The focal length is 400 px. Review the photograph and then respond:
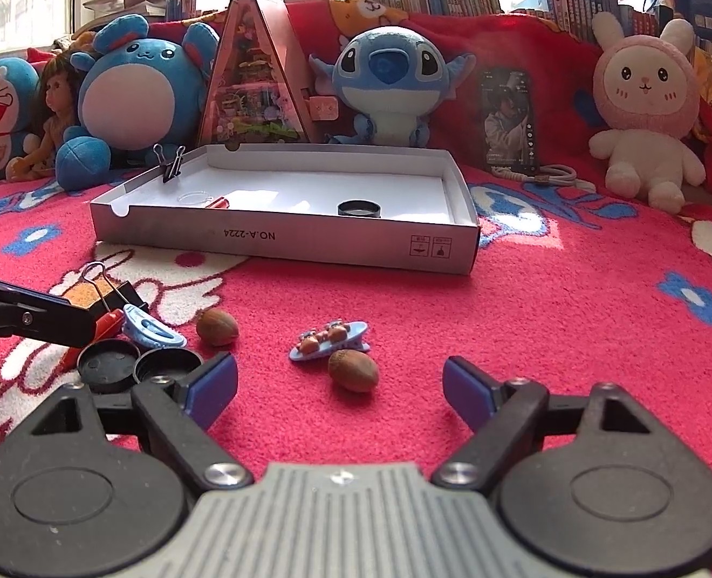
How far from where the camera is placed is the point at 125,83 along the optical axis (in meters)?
0.432

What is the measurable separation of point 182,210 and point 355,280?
0.131 m

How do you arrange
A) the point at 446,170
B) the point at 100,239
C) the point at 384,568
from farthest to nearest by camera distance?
1. the point at 446,170
2. the point at 100,239
3. the point at 384,568

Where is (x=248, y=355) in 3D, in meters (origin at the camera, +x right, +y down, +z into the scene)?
(-0.053, 0.033, 0.192)

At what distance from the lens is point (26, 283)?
0.229 meters

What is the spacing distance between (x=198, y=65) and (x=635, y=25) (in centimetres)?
70.2

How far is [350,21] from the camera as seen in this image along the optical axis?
1.635 feet

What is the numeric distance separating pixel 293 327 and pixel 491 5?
0.614 metres

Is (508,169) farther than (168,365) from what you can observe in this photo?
Yes

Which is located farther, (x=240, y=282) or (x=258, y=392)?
(x=240, y=282)

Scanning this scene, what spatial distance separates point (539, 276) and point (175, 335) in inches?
8.99

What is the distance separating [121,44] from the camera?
0.441m

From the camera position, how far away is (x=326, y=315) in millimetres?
222

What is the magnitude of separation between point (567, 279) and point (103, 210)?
1.156 feet

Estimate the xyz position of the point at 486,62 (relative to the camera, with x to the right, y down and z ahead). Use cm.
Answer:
(19.3, -32.5, 49.4)

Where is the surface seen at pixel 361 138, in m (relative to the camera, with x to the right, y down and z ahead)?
(0.008, -0.187, 0.479)

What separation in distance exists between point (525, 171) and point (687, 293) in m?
0.308

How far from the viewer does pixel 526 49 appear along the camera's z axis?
46.9 cm

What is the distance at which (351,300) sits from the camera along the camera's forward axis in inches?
9.24

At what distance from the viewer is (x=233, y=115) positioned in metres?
0.500

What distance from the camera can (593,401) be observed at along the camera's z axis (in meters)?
0.078

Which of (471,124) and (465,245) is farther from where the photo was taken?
(471,124)

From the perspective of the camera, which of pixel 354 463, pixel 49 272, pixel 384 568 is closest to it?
pixel 384 568
